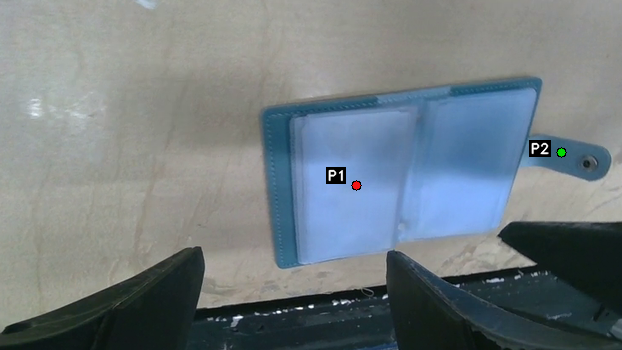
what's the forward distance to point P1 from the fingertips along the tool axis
Moving straight along its axis, the tool tip reaches the level of point P1 after 5.8 cm.
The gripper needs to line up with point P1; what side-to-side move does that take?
Taken left-right from the claw, point P1 is located 3.2 cm right.
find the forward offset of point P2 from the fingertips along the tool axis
The remaining forward travel before the fingers are even with point P2 is 8.7 cm.
